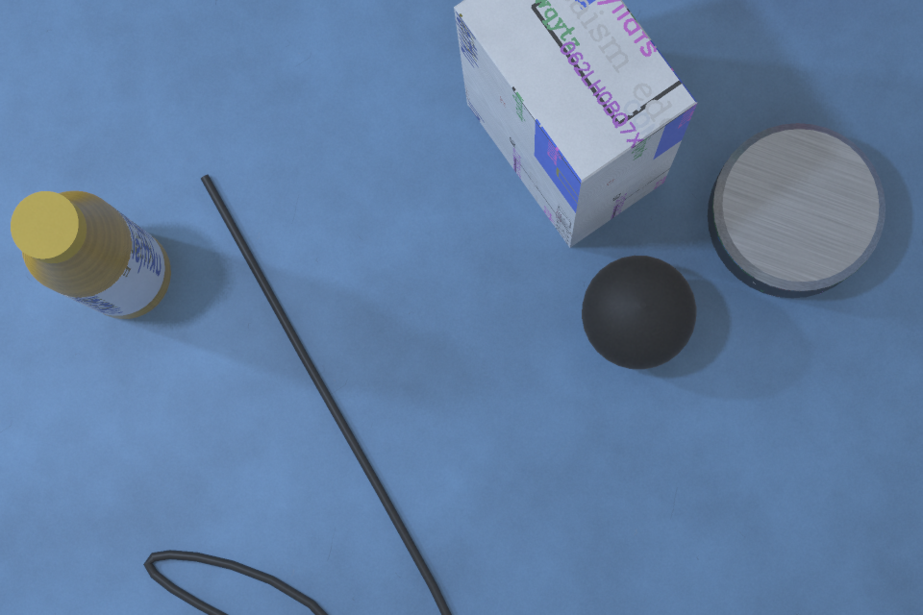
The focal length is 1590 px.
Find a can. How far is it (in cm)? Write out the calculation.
Position in the image: (796, 210)
Endpoints: (732, 274), (858, 148)
Size in pixels = sqrt((858 - 732)^2 + (274 - 148)^2) = 178 px
Physical size ≈ 8.8 cm
Depth = focal length * physical size / size in pixels = 1590 * 8.8 / 178 = 78.6 cm
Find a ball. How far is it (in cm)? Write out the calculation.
Position in the image: (638, 312)
Endpoints: (582, 312), (695, 312)
Size in pixels = 695 - 582 = 113 px
Physical size ≈ 5.5 cm
Depth = focal length * physical size / size in pixels = 1590 * 5.5 / 113 = 77.4 cm
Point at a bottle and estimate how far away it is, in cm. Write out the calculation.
Position in the image: (90, 253)
Endpoints: (67, 297), (112, 206)
Size in pixels = sqrt((112 - 67)^2 + (297 - 206)^2) = 102 px
Physical size ≈ 4.6 cm
Depth = focal length * physical size / size in pixels = 1590 * 4.6 / 102 = 71.7 cm
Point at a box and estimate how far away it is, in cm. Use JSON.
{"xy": [573, 103], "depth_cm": 66.7}
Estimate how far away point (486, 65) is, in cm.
69.6
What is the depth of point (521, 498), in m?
0.81
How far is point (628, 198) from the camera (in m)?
0.80
